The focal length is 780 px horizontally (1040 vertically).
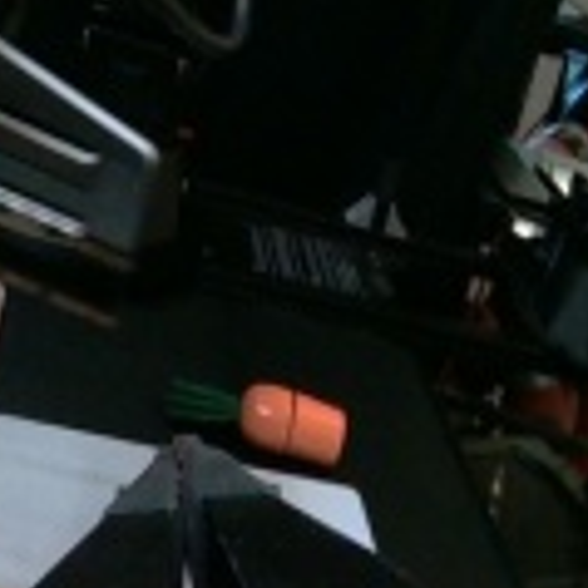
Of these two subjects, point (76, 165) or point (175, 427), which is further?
point (175, 427)

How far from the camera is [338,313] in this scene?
0.757 metres

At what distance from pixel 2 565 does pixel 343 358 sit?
370 millimetres

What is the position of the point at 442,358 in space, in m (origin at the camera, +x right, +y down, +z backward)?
(0.142, 0.048, -0.787)

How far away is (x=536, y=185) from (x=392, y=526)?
61.7cm

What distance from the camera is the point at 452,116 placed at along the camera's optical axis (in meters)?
0.917

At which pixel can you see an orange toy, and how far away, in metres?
(279, 422), 0.550 metres

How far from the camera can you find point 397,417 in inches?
26.20

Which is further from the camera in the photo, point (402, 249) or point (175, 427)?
point (402, 249)

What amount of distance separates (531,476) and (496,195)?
0.881 ft

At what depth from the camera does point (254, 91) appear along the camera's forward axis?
0.867m

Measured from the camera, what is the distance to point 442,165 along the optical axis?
931 millimetres

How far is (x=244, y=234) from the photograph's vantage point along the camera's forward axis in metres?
0.828

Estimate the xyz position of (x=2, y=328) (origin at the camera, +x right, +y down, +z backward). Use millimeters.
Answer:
(-226, 19, -573)

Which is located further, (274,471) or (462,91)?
(462,91)

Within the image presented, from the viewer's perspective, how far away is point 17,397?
52.2 centimetres

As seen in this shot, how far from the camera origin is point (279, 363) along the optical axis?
66.8 centimetres

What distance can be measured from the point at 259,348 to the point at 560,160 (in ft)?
2.438
